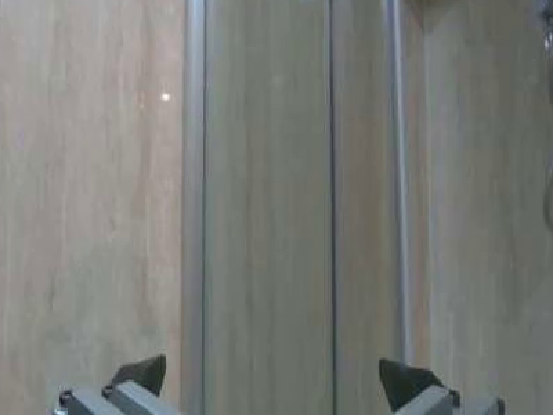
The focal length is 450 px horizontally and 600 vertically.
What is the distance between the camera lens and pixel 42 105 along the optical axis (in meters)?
0.76

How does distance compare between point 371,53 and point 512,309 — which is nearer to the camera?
point 371,53

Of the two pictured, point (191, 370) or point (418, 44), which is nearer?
point (191, 370)

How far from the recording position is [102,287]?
804 mm

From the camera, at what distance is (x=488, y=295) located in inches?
50.82

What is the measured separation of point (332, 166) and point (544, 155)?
0.84m

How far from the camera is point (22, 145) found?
0.74 m

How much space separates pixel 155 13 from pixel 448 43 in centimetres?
94.8

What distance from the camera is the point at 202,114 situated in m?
0.92

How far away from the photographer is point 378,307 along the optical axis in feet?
1.94

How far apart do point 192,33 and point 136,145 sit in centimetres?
21.8

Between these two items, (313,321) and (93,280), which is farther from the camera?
(93,280)

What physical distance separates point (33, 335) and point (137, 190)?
26.4 cm

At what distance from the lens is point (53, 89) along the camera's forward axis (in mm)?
772

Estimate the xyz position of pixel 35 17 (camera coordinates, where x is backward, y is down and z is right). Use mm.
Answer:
(-761, -247, -419)

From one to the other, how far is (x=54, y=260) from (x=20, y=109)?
0.20 m

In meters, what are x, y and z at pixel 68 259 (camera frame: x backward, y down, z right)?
(-0.769, 0.068, -0.366)

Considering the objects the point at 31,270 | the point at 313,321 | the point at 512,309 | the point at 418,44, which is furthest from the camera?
the point at 418,44

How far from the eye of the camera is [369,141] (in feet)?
2.02

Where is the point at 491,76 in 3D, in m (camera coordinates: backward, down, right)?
(-1.332, -0.279, 0.607)

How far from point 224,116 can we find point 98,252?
306 millimetres

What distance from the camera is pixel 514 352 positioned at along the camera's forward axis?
1227mm

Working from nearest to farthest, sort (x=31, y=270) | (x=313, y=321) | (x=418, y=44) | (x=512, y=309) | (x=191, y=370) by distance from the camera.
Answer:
(x=313, y=321) → (x=31, y=270) → (x=191, y=370) → (x=512, y=309) → (x=418, y=44)
